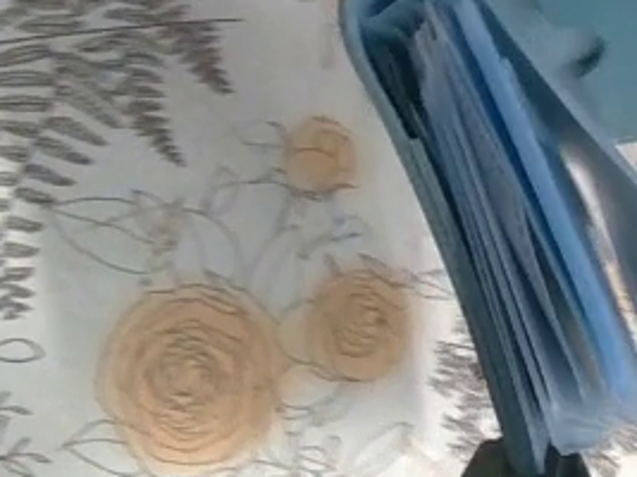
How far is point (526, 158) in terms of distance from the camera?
12.4 centimetres

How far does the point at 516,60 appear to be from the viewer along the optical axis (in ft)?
0.426

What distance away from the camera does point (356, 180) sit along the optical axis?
0.810 feet

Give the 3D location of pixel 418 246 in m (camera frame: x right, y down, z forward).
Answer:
(0.025, 0.002, 0.254)

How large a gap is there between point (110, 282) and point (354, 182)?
0.199ft

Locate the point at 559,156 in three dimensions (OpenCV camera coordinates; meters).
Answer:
(0.030, -0.010, 0.125)

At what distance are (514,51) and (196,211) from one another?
11.2 cm

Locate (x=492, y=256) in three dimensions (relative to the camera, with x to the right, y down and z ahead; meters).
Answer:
(0.021, 0.002, 0.123)

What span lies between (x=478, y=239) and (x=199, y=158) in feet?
0.374

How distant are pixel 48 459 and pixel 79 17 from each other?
0.283 feet

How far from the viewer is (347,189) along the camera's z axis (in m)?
0.245

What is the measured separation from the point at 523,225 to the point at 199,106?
121 millimetres

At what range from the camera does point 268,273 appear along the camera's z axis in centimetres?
23.5

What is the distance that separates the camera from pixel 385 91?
131 mm

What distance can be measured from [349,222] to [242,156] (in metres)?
0.030

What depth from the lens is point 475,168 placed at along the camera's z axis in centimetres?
12.5

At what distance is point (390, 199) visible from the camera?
0.251 m

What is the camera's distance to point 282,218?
0.777ft
